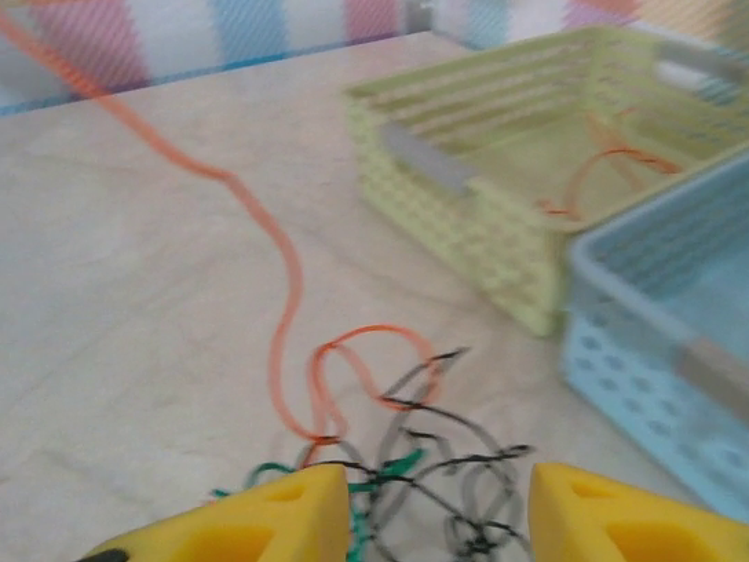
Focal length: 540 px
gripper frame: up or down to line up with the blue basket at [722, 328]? down
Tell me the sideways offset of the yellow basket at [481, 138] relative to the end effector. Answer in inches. right: 1.6 in
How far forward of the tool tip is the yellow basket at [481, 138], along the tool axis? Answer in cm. 40.7 cm
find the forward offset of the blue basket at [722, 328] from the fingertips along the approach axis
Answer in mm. 201 mm
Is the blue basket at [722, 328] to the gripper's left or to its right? right
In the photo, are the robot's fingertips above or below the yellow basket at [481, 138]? below
